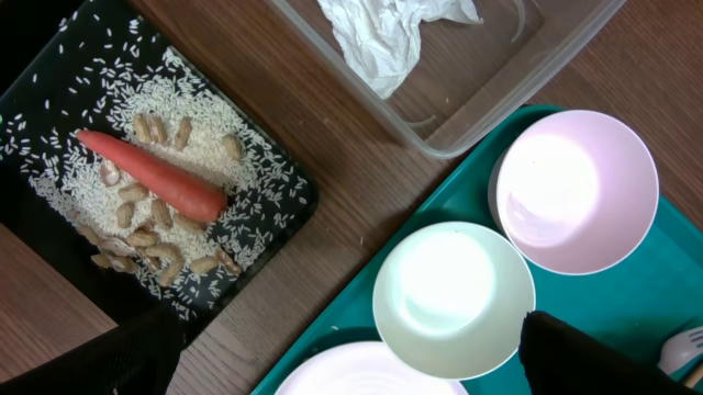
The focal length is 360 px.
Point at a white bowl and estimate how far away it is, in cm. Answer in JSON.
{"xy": [455, 284], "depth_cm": 29.6}
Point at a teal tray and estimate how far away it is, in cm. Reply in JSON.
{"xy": [633, 303], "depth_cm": 30.7}
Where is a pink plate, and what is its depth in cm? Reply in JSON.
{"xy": [357, 369], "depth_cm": 30.6}
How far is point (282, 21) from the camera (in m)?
0.29
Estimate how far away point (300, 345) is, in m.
0.30
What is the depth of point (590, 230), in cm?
28.3
